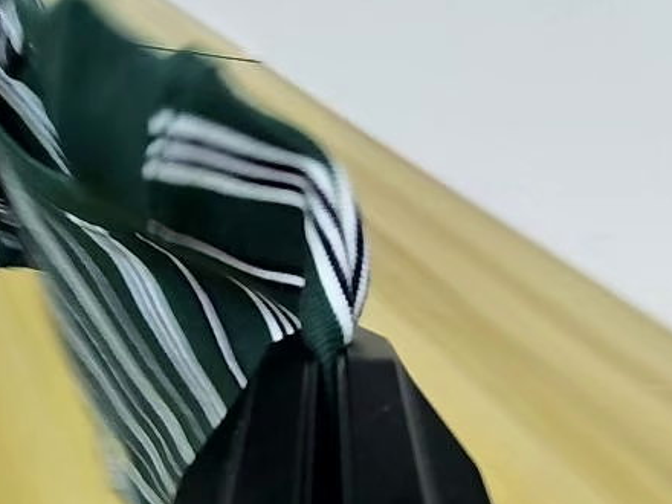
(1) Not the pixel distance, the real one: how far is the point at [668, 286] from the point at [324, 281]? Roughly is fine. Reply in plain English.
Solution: They're about 62 centimeters apart.
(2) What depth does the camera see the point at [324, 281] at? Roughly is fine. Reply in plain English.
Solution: Estimated at 8 centimeters.
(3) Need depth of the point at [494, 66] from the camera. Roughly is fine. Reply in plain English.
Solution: 60 centimeters, roughly.
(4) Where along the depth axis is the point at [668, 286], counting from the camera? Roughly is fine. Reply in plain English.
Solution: The depth is 55 centimeters.
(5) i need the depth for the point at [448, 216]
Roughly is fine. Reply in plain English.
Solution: 66 centimeters.
